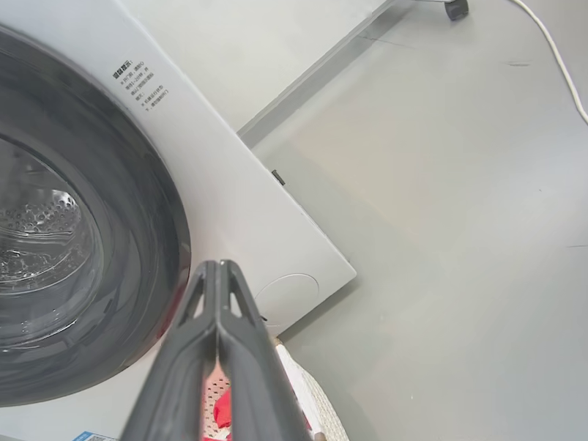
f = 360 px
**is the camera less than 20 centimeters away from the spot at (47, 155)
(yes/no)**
no

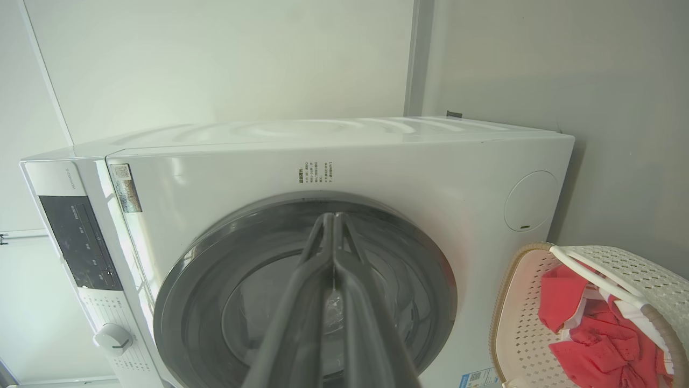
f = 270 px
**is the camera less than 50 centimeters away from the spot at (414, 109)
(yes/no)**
no

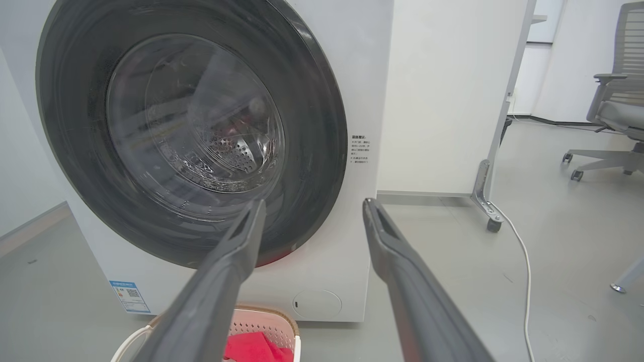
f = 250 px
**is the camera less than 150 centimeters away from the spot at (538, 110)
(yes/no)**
no

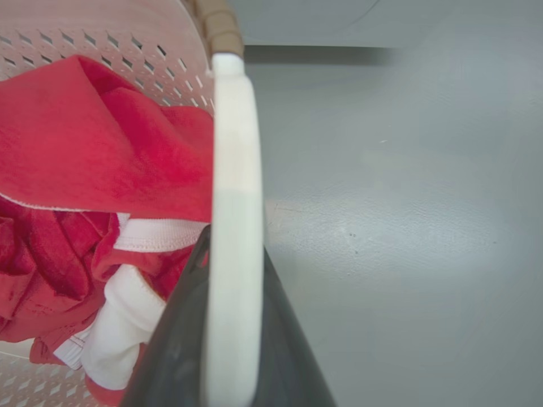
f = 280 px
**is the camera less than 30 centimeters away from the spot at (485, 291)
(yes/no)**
yes

